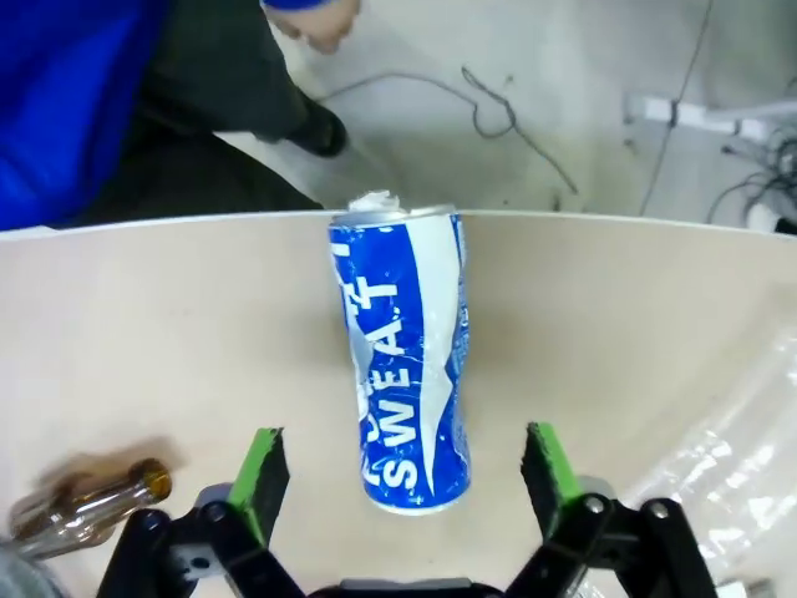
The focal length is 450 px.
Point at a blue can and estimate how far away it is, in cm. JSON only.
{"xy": [400, 261], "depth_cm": 15.7}
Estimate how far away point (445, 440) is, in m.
0.18
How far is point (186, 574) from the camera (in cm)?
8.4
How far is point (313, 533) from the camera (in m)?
0.25
